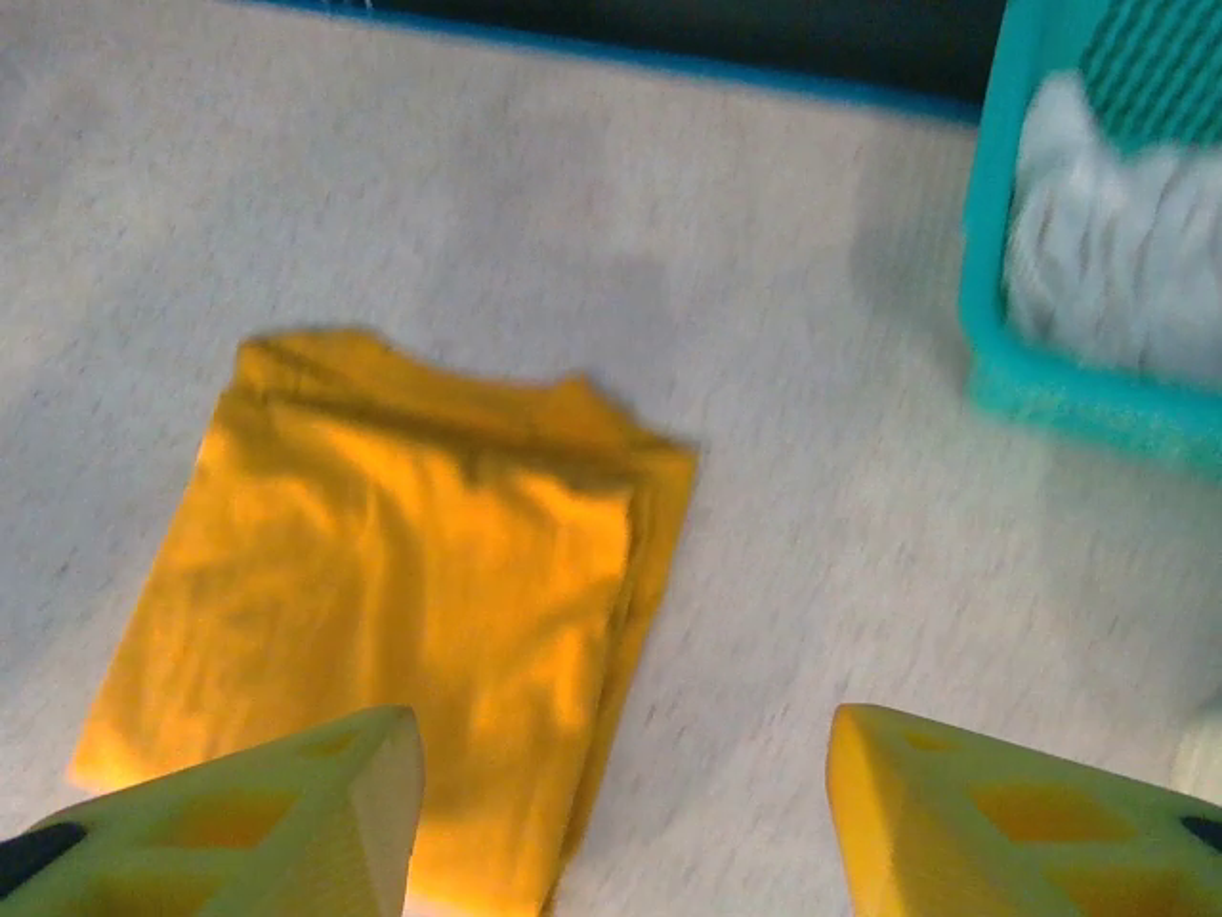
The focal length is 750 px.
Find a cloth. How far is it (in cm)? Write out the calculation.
Pixel: (417, 535)
Opposite edges: (170, 526), (628, 682)
Span in the image = √((628 - 170)² + (682 - 526)²) = 484 px
Actual span ≈ 23.2 cm
Depth = focal length · actual span / span in the image = 750 · 23.2 / 484 = 36.0 cm
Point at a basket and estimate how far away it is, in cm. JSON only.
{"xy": [1148, 56], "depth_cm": 38.9}
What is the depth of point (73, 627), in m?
0.376
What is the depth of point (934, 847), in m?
0.064
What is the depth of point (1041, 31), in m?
0.357
